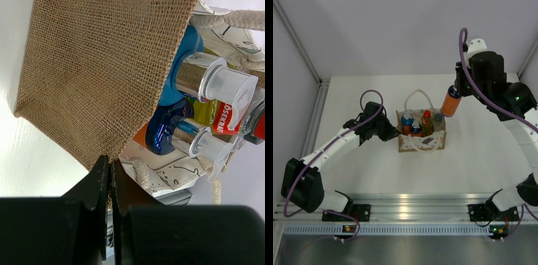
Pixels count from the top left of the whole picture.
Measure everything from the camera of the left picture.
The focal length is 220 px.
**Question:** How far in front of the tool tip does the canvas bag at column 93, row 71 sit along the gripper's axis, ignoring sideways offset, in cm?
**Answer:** 4.0

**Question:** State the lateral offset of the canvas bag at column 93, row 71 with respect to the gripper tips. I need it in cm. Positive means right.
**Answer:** -1.0

